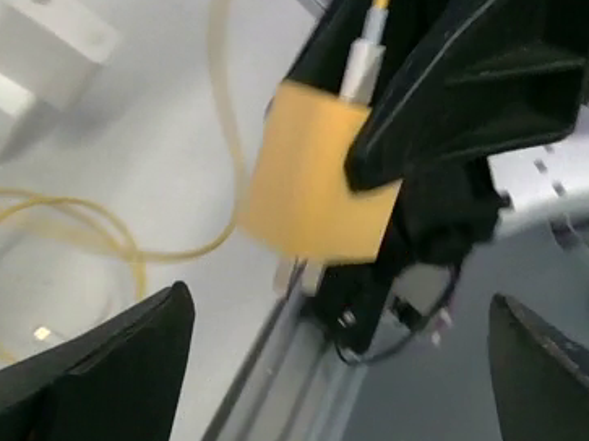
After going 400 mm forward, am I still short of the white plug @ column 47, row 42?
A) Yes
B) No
B)
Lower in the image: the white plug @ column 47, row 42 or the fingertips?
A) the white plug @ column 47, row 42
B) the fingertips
B)
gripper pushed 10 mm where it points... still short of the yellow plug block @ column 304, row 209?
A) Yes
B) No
A)
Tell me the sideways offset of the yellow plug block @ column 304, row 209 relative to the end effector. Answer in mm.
left 9 mm
